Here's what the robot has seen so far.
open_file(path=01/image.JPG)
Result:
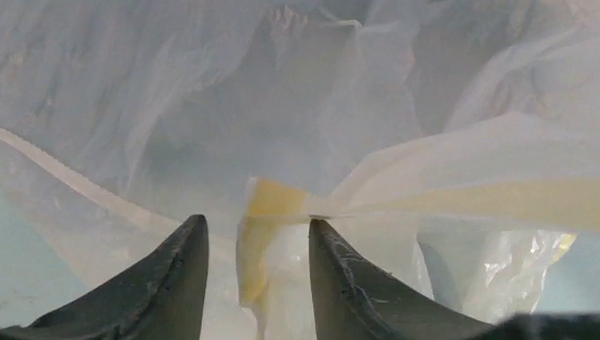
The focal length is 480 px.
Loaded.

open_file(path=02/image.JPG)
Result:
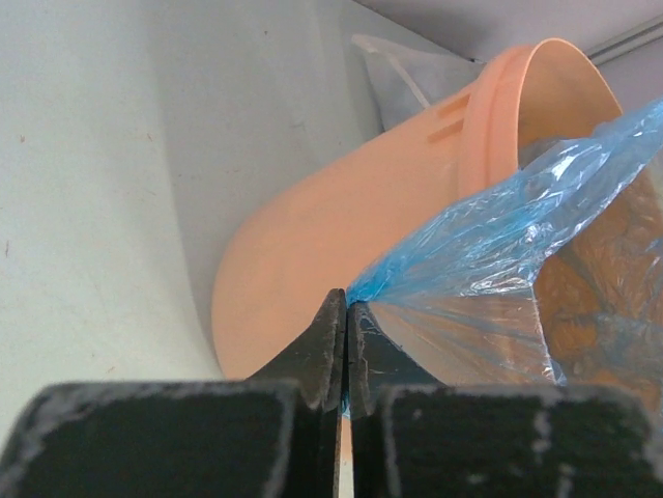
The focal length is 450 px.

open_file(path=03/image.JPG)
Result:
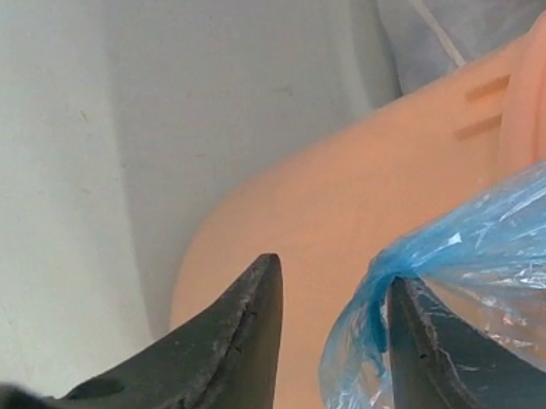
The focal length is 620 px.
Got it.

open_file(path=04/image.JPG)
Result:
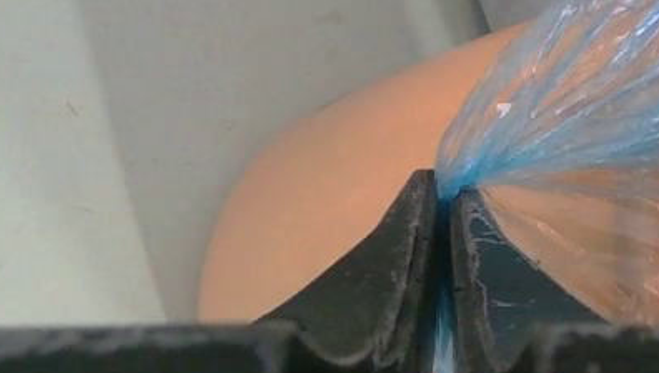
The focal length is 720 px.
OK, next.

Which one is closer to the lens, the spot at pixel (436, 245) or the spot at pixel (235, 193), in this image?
The spot at pixel (436, 245).
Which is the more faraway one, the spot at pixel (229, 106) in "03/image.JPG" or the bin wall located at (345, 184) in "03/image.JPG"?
The spot at pixel (229, 106) in "03/image.JPG".
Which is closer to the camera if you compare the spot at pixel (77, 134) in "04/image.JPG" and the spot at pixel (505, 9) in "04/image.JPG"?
The spot at pixel (77, 134) in "04/image.JPG".
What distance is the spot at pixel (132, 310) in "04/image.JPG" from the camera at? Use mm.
317 mm.
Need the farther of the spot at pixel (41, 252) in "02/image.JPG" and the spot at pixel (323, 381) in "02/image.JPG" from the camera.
The spot at pixel (41, 252) in "02/image.JPG".
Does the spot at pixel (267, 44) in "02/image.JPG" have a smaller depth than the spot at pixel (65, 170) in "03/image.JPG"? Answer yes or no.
No.
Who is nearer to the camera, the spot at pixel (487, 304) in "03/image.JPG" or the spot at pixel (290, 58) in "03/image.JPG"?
The spot at pixel (487, 304) in "03/image.JPG".
